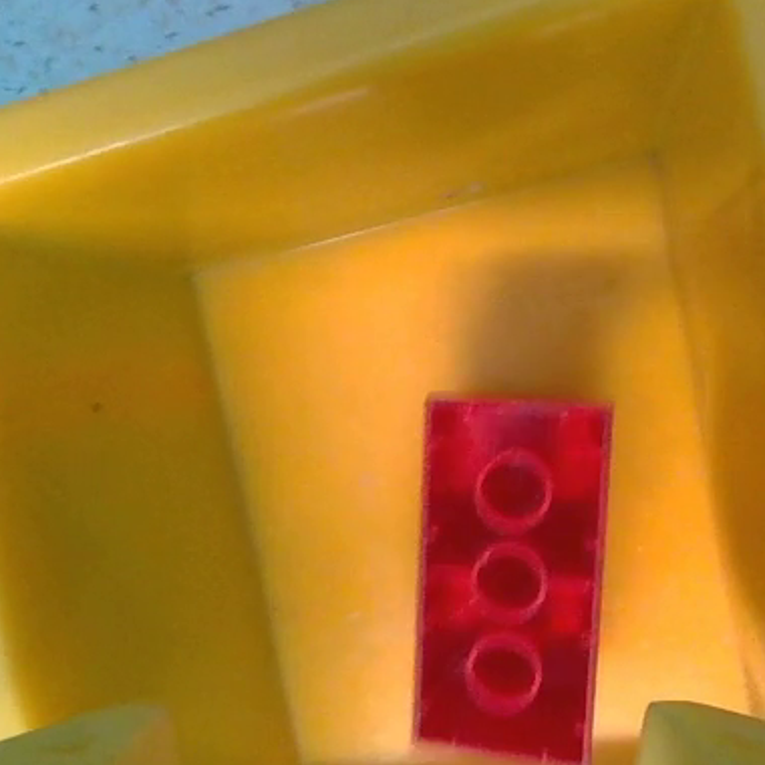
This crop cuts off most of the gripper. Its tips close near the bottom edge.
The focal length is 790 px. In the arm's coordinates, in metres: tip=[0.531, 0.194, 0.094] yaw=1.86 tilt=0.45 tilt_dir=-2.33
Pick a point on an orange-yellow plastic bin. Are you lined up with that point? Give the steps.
Orange-yellow plastic bin: at (174, 288)
Spot straight below the gripper: (487, 583)
Offset right in the image ≈ -0.065 m
Offset up in the image ≈ 0.063 m
Image right, in the arm's axes = (cos(yaw), sin(yaw)) = (cos(1.86), sin(1.86)) = (-0.285, 0.958)
Image up, in the arm's axes = (-sin(yaw), cos(yaw)) = (-0.958, -0.285)
Move = offset right · image right + offset up · image up = -0.065 · (-0.285, 0.958) + 0.063 · (-0.958, -0.285) = (-0.042, -0.080) m
New position = tip + move = (0.531, 0.194) + (-0.042, -0.080) = (0.489, 0.114) m
Distance to move = √((-0.042)² + (-0.080)²) = 0.090 m
Lined up (within 0.02 m)? 0.090 ≥ 0.02, so no
